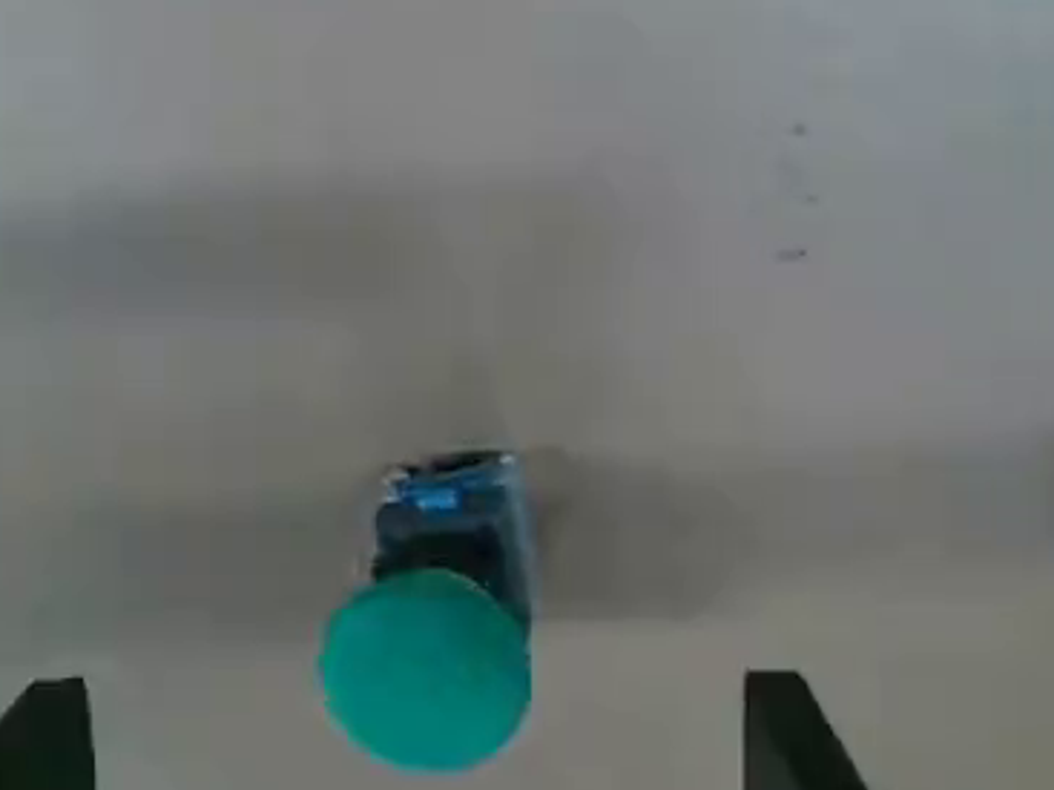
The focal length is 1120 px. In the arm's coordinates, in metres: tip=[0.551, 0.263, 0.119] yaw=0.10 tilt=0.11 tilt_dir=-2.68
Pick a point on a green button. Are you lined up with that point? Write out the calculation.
Green button: pixel (426, 667)
Where the gripper would land: (501, 448)
Gap right in the picture ≈ -0.007 m
Gap up in the picture ≈ -0.020 m
Picture right, in the arm's axes = (cos(yaw), sin(yaw)) = (cos(0.10), sin(0.10)) = (0.995, 0.100)
Picture up, in the arm's axes = (-sin(yaw), cos(yaw)) = (-0.100, 0.995)
Move = gap right * picture right + gap up * picture up = -0.007 * (0.995, 0.100) + (-0.020) * (-0.100, 0.995) = (-0.005, -0.021) m
Target = tip + move = (0.551, 0.263) + (-0.005, -0.021) = (0.546, 0.242) m
Distance to move = sqrt((-0.005)^2 + (-0.021)^2) = 0.022 m
Lined up (within 0.02 m)? 0.022 >= 0.02, so no
